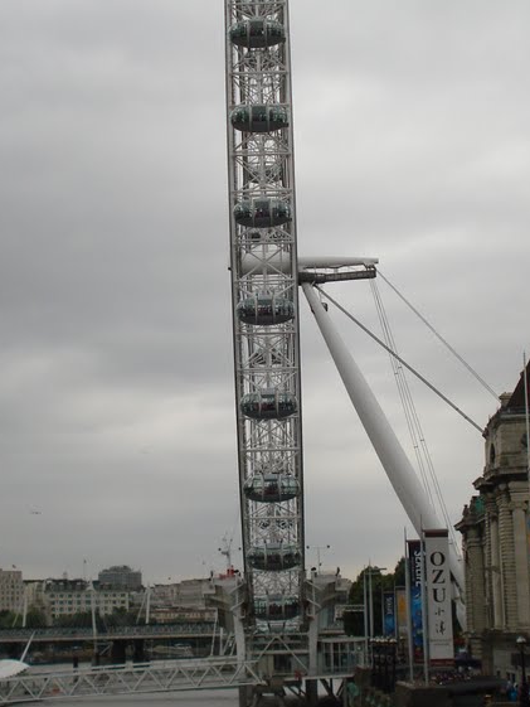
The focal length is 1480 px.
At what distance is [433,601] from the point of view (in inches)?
1748

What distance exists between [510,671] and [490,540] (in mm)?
13777

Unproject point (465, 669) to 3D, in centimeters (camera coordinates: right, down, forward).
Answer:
(873, 1379, 6483)

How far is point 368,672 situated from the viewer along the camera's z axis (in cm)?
7266

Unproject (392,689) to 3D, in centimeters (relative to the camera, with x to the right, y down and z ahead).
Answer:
(494, 1307, 5771)

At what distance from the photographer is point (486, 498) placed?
76.9 m

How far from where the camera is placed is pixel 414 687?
39.3m

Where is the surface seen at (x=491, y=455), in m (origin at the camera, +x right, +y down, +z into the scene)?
(11.65, 5.25, 76.28)

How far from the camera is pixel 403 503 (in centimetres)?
7898

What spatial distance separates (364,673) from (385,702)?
21.9 meters

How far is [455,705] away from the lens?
41.5 m

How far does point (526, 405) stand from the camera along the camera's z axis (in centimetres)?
6341

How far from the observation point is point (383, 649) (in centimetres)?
7517

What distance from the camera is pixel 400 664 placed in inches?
2827
